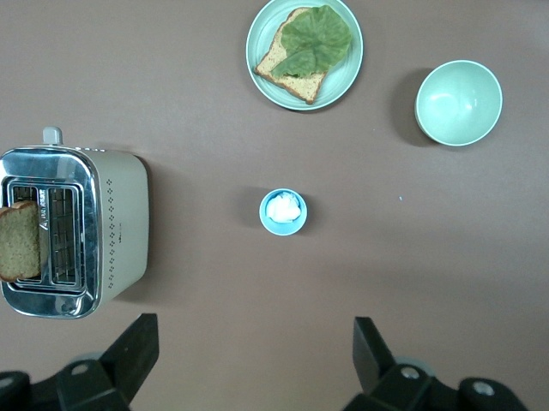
What move in the plane normal to the approach direction makes the tool tip face the toaster at (90, 192) head-on?
[A] right 248 mm, then down 60 mm
[B] left 248 mm, then up 60 mm
[C] left 248 mm, then down 60 mm
[D] right 248 mm, then up 60 mm
Answer: [B]
how far away is the toaster at (90, 192) from the camera in this shot
[A] 457 mm
[B] 968 mm
Answer: [A]
